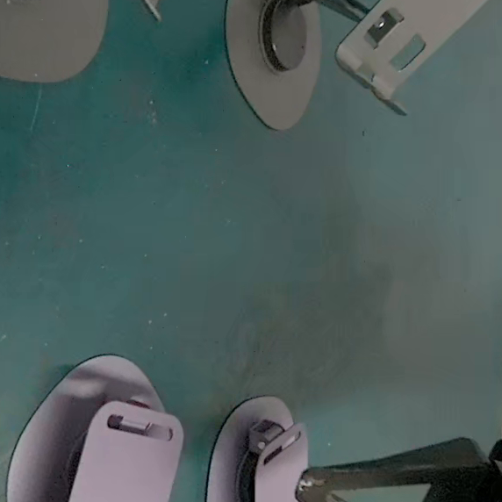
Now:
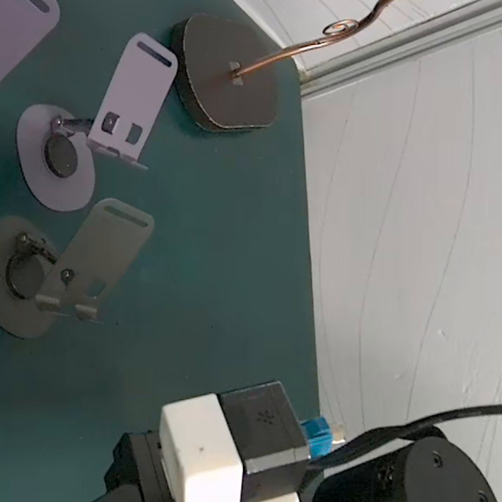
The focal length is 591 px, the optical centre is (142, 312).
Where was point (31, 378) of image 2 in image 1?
[273, 187]
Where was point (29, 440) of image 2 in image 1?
[263, 270]
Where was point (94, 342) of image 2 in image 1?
[339, 154]
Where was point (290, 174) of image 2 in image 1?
out of view
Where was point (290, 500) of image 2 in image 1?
moved
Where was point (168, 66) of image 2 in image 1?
out of view
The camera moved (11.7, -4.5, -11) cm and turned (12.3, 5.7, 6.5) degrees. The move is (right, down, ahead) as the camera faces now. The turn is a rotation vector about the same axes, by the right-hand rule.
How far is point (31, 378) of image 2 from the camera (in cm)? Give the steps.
Match in image 1: (273, 187)
Lens distortion: small, but non-square pixels can throw off triangulation
Estimated depth ≈ 43.7 cm
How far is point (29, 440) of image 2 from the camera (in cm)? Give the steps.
Match in image 1: (263, 270)
Lens distortion: small, but non-square pixels can throw off triangulation
Estimated depth ≈ 43.0 cm
